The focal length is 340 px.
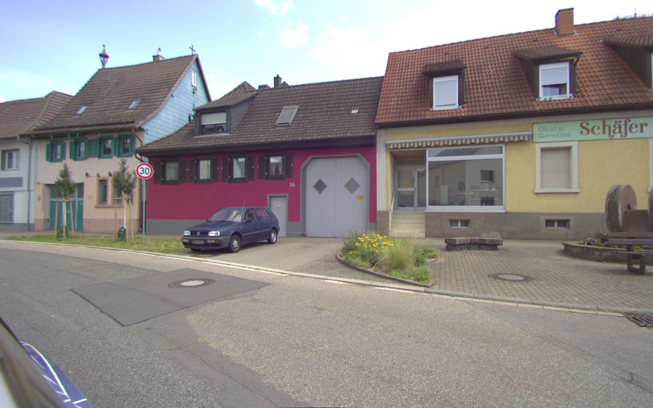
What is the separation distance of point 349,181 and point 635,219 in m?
9.60

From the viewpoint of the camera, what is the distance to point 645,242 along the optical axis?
22.1 ft

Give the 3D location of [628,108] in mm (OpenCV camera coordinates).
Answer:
(10686, -3181, 11832)

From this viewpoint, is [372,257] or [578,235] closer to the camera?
[372,257]

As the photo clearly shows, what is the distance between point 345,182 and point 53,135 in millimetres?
18056

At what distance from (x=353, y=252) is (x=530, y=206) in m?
7.97

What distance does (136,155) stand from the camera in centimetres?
1938

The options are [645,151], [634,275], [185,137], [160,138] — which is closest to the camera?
[634,275]

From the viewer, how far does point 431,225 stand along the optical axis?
548 inches

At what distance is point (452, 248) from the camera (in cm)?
1009

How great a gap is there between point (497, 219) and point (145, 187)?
59.6 feet

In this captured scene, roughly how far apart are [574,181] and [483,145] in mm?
3344

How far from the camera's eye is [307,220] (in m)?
16.0

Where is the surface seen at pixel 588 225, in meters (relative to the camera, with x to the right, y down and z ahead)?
(9.55, 0.77, 12.14)

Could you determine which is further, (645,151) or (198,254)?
(645,151)

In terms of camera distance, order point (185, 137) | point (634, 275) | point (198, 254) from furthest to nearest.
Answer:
1. point (185, 137)
2. point (198, 254)
3. point (634, 275)

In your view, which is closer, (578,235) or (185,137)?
(578,235)

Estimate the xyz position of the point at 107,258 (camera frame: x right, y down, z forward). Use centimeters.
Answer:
(-636, 162, 1012)

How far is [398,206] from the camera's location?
652 inches

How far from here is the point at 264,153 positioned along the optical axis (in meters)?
16.6

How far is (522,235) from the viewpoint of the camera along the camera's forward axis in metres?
12.8

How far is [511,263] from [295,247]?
6.85 m

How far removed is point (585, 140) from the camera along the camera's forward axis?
12.3m
